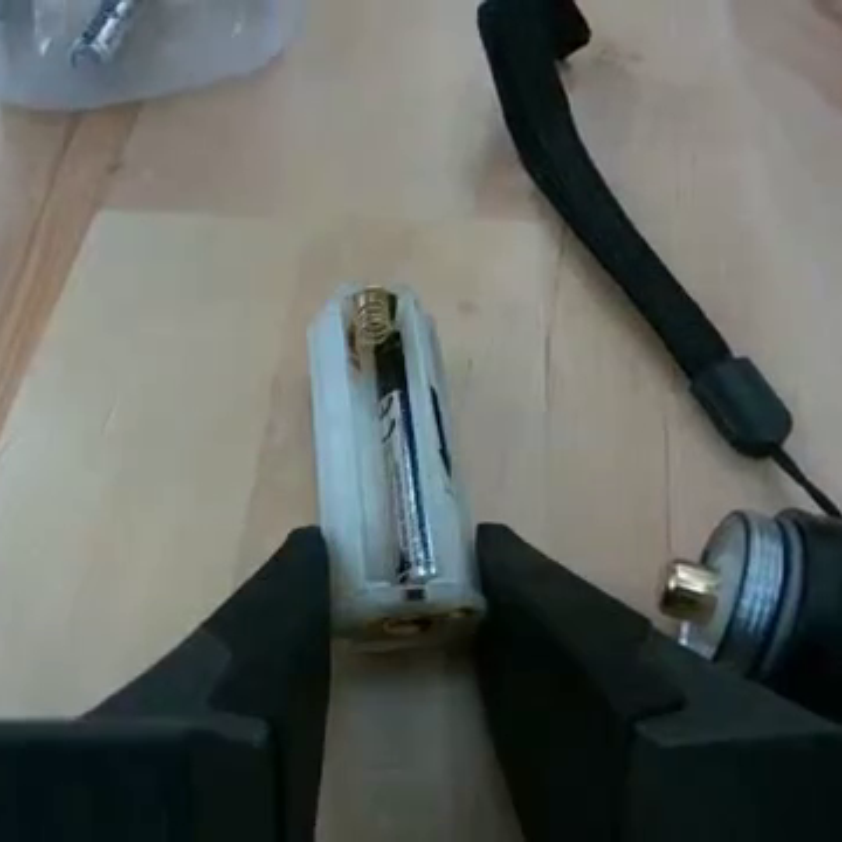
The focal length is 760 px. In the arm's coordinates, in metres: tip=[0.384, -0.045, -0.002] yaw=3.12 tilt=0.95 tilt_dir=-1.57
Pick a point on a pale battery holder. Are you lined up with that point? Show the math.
Pale battery holder: pixel (396, 468)
Spot straight below the gripper: (402, 563)
Offset right in the image ≈ -0.001 m
Offset up in the image ≈ 0.008 m
Image right, in the arm's axes = (cos(yaw), sin(yaw)) = (cos(3.12), sin(3.12)) = (-1.000, 0.022)
Image up, in the arm's axes = (-sin(yaw), cos(yaw)) = (-0.022, -1.000)
Move = offset right × image right + offset up × image up = -0.001 × (-1.000, 0.022) + 0.008 × (-0.022, -1.000) = (0.001, -0.008) m
Target = tip + move = (0.384, -0.045) + (0.001, -0.008) = (0.385, -0.053) m
Distance to move = √(0.001² + (-0.008)²) = 0.008 m
Lined up (within 0.02 m)? 0.008 < 0.02, so yes
